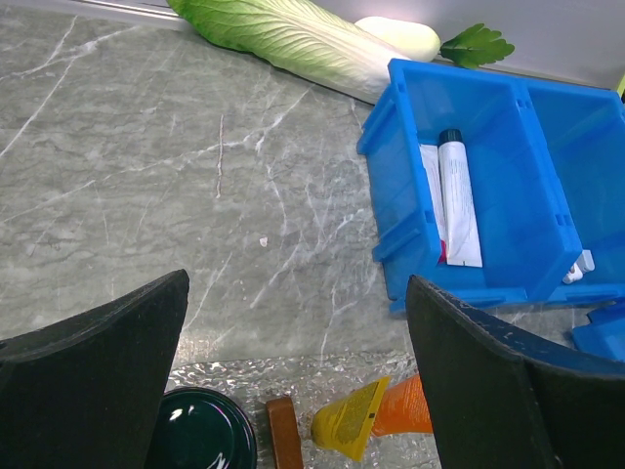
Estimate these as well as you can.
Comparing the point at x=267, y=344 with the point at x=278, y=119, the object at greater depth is the point at x=278, y=119.
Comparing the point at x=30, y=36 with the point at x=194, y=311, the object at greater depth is the point at x=30, y=36.
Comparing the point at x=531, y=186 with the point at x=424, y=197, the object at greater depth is the point at x=531, y=186.
